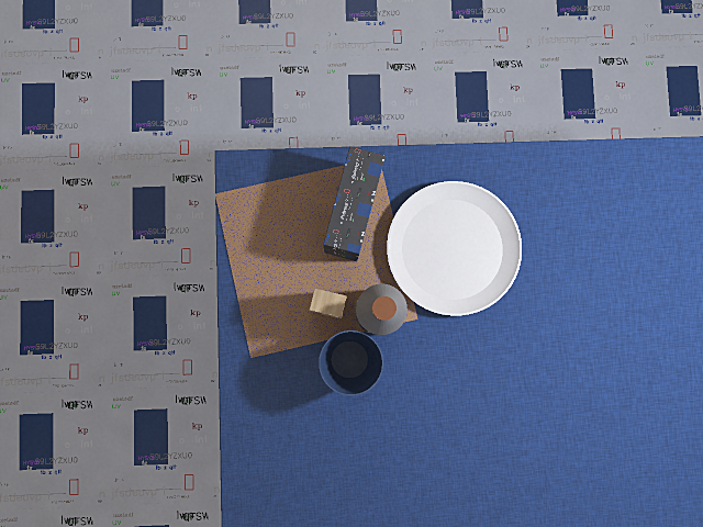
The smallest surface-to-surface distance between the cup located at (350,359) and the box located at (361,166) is 0.102 meters.
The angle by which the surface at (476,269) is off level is 0°.
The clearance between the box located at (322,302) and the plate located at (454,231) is 0.077 meters.
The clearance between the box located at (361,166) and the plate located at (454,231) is 0.034 meters.
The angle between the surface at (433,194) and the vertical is 49°.
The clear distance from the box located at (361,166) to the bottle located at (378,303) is 0.046 meters.
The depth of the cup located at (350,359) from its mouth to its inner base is 0.104 meters.
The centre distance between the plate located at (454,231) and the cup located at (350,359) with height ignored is 0.224 meters.
